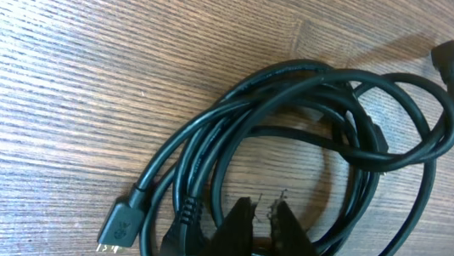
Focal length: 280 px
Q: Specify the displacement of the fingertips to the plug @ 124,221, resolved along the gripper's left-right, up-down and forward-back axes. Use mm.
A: left by 62 mm; down by 24 mm; forward by 18 mm
